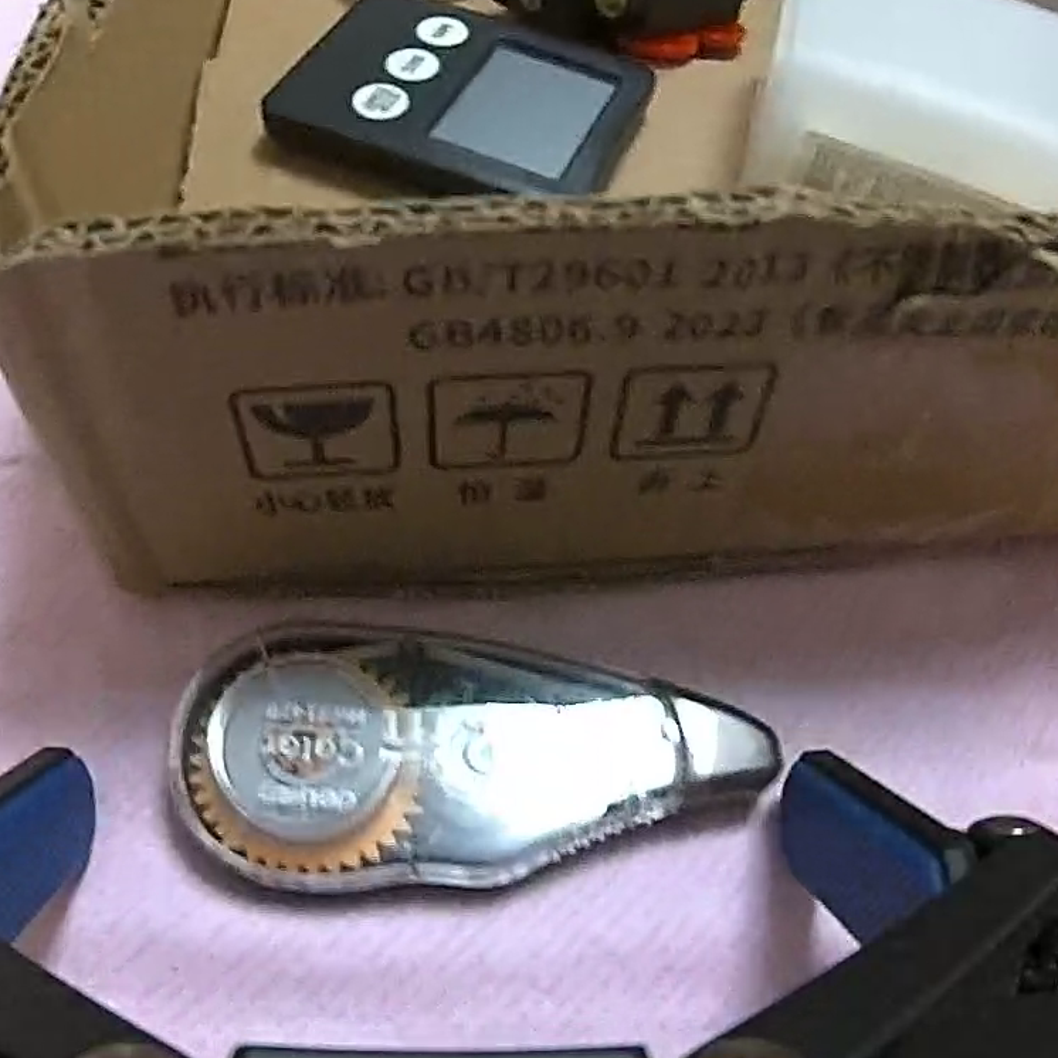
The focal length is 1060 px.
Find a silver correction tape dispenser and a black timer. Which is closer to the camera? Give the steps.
Silver correction tape dispenser: at (451, 763), depth ≈ 14.3 cm
Black timer: at (464, 101), depth ≈ 19.7 cm
Compare the depths: 14.3 < 19.7
Answer: silver correction tape dispenser
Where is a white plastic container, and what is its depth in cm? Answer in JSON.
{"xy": [946, 97], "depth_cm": 16.0}
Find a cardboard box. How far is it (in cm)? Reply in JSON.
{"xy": [735, 419], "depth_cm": 13.4}
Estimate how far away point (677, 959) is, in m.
0.136
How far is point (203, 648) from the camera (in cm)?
16.2
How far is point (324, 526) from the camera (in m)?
0.149
